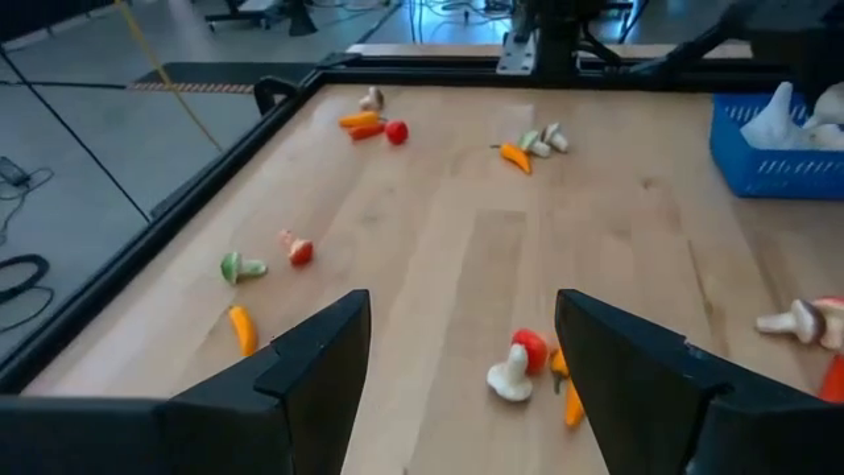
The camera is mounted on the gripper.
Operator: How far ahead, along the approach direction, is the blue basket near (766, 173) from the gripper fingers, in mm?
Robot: 282
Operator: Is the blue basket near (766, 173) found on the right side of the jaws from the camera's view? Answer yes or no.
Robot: yes
